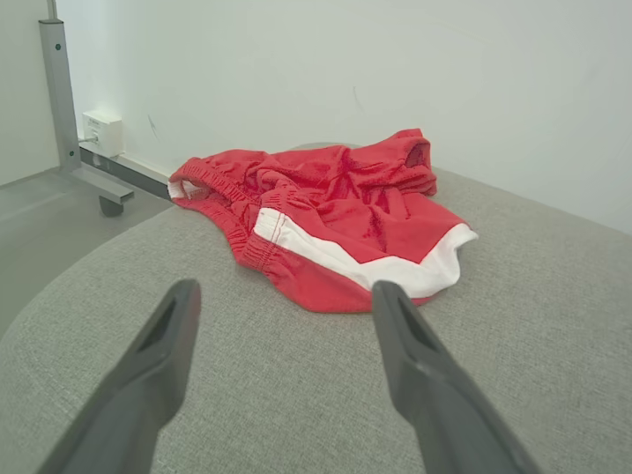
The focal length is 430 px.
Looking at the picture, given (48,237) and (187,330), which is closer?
(187,330)

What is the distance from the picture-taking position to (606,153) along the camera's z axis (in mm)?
638

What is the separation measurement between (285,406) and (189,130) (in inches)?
31.76

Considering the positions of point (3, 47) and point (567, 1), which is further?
point (3, 47)

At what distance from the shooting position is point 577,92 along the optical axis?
2.063ft

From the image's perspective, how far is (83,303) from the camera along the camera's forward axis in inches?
10.62

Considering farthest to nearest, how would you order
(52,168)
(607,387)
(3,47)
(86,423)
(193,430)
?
(52,168) → (3,47) → (607,387) → (193,430) → (86,423)

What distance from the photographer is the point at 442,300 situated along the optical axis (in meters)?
0.30

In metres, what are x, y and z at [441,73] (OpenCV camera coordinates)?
(0.188, -0.246, 0.688)

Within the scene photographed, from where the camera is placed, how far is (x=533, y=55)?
2.082 feet

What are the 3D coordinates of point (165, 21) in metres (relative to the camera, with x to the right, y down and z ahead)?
(-0.297, -0.426, 0.851)

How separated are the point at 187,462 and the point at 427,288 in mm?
180

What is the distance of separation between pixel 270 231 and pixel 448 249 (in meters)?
0.12

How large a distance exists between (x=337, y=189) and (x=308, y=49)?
1.492ft

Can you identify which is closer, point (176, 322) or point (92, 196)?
point (176, 322)

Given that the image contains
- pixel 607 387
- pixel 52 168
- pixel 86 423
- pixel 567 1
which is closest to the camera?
pixel 86 423

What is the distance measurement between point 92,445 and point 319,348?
0.661 ft

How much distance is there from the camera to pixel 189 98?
88.8cm

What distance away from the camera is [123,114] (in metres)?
0.97

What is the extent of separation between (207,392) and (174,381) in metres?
0.16

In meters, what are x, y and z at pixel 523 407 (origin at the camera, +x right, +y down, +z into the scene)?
(0.115, 0.095, 0.237)

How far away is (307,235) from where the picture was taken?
0.949 ft

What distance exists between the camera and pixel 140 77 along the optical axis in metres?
0.92
